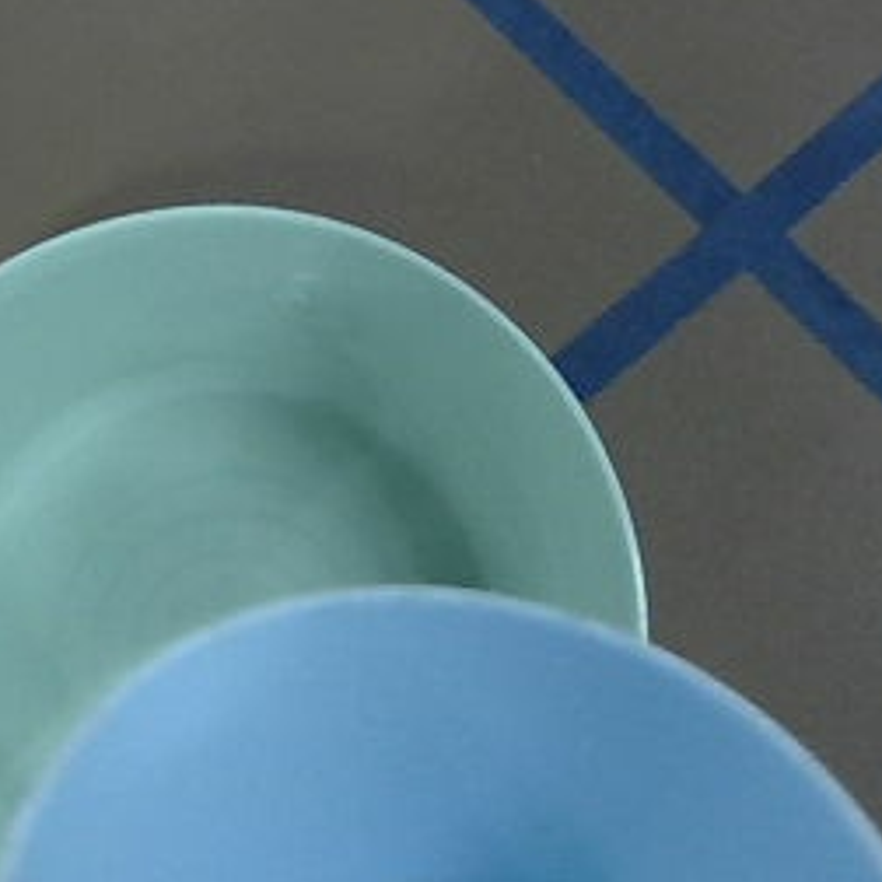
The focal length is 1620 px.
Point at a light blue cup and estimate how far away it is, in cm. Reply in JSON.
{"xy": [386, 831], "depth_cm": 18.3}
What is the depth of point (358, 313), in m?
0.250
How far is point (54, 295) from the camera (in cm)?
24.8
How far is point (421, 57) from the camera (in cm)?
30.2
